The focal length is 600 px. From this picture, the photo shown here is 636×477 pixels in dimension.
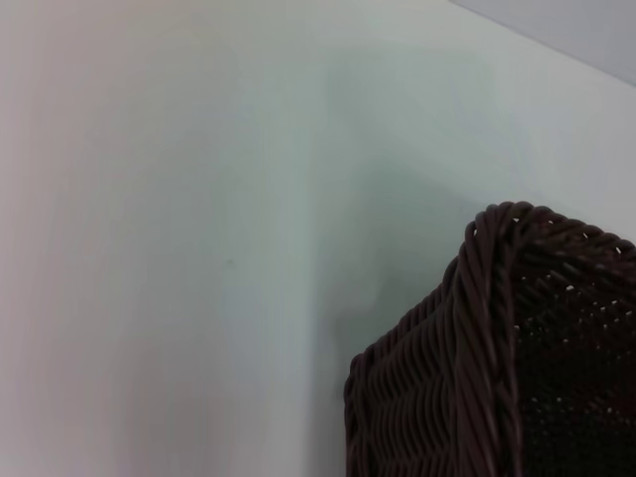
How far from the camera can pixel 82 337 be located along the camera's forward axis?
22.8cm

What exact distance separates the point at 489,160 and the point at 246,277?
0.19m

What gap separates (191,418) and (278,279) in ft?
0.24

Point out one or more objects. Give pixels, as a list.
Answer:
- basket [496, 348]

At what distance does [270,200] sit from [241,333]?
0.229ft

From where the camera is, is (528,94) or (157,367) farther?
(528,94)

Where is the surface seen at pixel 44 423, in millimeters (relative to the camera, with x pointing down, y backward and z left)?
(64, -213, 93)

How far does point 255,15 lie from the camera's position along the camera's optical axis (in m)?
0.33

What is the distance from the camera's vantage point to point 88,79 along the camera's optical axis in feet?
0.88

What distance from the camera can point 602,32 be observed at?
46.4cm

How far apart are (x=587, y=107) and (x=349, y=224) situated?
249mm

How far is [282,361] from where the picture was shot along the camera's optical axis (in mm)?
263

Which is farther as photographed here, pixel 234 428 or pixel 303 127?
pixel 303 127

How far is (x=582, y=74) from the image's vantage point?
1.531 feet

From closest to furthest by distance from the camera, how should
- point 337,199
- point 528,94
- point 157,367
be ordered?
point 157,367
point 337,199
point 528,94

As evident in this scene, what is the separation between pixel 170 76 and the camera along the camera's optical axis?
29.0 cm

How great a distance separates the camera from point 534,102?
42.5 cm

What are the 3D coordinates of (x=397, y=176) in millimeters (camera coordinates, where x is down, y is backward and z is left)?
(-37, -343, -49)
